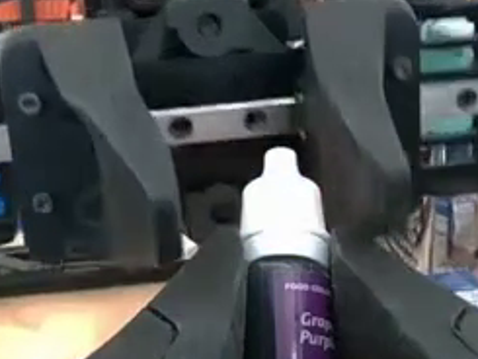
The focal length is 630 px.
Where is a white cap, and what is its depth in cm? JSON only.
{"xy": [283, 213], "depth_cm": 11.3}
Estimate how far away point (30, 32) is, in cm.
15.1
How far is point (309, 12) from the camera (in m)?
0.160
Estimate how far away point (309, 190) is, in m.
0.119
